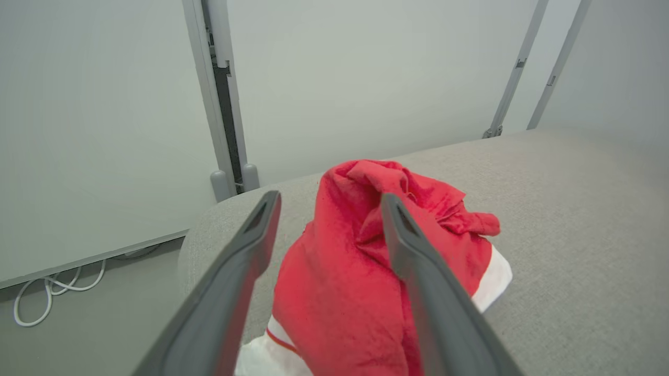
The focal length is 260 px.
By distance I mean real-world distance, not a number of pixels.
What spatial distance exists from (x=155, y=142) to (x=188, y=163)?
0.083m

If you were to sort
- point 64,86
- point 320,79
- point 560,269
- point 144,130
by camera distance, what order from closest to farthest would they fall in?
point 560,269, point 64,86, point 144,130, point 320,79

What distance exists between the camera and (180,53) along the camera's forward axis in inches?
19.43

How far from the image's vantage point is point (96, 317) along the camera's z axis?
0.566 meters

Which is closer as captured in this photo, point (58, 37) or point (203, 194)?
point (58, 37)

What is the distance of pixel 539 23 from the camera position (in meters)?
0.862

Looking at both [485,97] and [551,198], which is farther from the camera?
[485,97]

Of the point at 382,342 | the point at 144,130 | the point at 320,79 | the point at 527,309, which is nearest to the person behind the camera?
the point at 382,342

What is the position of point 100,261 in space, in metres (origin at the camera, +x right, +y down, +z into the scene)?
(-0.657, 0.207, 0.690)

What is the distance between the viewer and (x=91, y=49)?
0.425m

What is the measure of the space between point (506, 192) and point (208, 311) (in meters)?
0.446

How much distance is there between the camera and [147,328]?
1.831 feet

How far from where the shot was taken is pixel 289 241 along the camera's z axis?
30.6 centimetres

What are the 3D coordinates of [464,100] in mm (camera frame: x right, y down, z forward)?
(471, -318, 923)

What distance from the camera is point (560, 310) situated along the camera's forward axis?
0.238 metres

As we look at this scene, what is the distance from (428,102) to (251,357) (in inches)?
34.23

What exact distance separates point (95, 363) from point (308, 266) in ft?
2.106

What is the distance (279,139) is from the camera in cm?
69.8

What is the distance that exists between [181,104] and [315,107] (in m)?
0.318

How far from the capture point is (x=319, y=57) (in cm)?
61.8

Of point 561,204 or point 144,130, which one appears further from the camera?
point 144,130

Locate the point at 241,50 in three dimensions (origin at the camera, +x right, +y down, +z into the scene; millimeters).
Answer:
(-199, -295, 540)

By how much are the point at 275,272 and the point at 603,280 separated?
358 mm
